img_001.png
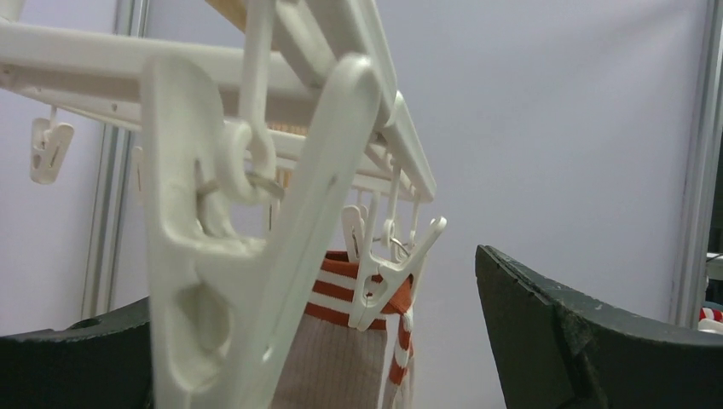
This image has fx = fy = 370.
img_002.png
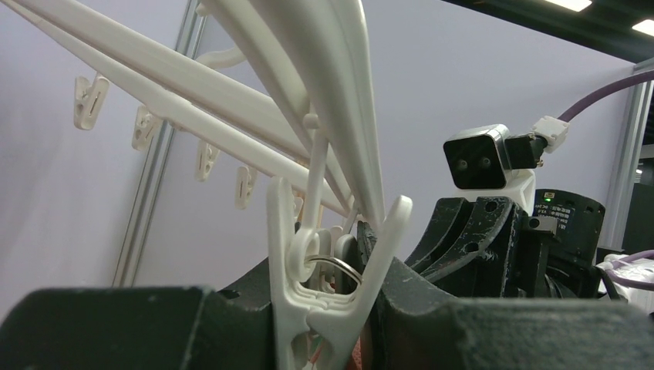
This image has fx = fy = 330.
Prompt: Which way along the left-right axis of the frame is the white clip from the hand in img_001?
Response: Left.

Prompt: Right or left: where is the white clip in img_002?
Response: Left.

